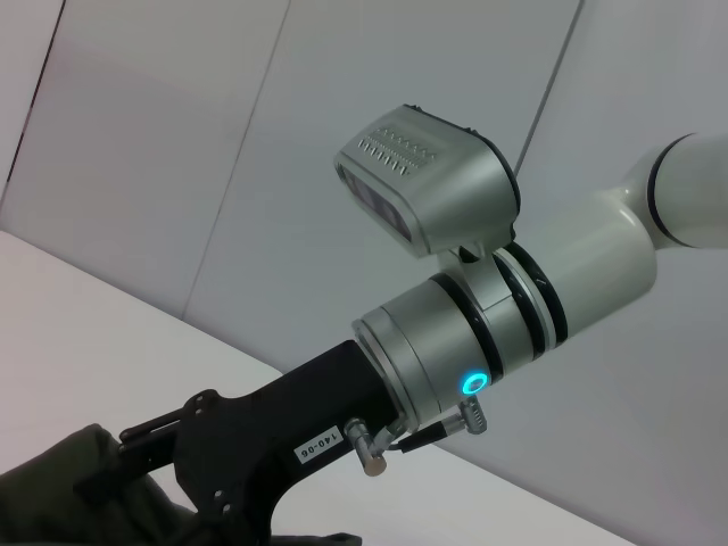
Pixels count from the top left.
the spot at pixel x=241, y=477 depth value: 0.30m
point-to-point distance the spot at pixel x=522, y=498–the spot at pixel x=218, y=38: 0.73m
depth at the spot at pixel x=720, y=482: 0.76m
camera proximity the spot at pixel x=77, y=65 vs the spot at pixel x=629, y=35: The spot at pixel x=629, y=35
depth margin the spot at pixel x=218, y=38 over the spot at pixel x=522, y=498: 0.20m
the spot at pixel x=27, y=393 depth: 0.59m
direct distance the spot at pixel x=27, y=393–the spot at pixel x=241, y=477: 0.37m
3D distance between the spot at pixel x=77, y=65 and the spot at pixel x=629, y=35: 0.78m
